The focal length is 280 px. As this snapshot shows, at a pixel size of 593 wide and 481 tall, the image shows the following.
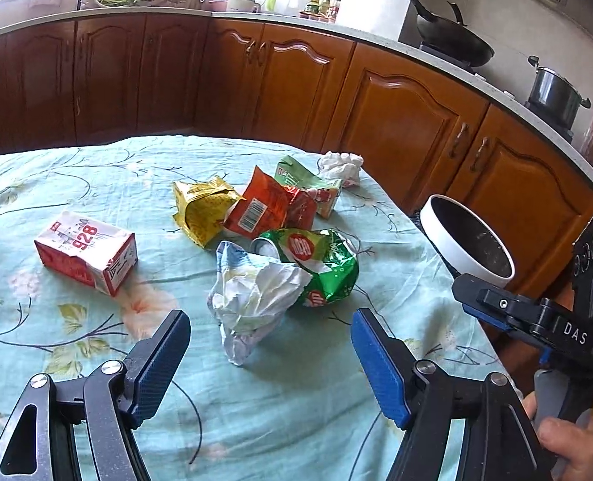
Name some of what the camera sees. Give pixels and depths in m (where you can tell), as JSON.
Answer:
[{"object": "yellow packet", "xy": [201, 211], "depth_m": 0.230}, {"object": "crumpled white-and-blue wrapper", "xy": [254, 296], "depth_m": 0.151}, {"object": "green snack bag", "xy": [317, 267]}, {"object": "red packet", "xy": [259, 207], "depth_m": 0.242}, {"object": "flowered tablecloth", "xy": [58, 180], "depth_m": 0.245}, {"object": "red-and-white carton", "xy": [87, 251], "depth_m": 0.166}]

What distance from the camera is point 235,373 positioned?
168 mm

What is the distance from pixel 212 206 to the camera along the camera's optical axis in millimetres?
231

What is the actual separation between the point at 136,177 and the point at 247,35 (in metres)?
1.078

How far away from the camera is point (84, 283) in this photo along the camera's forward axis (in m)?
0.172

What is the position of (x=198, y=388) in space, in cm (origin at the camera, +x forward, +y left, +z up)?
(15.1, 6.0, -9.5)

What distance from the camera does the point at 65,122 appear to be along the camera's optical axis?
2.875 feet

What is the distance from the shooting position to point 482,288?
5.53 inches

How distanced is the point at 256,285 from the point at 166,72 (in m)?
1.469

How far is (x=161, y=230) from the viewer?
9.63 inches

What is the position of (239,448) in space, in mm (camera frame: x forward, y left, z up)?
(129, 31, -126)

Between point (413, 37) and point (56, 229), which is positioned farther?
point (413, 37)

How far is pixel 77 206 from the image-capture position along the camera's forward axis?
22.8 cm

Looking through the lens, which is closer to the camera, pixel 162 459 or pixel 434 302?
pixel 162 459

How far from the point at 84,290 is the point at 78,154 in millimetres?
255

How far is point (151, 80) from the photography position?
1094 millimetres

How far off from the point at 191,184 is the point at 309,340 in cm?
17.2

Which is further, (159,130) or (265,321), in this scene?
(159,130)
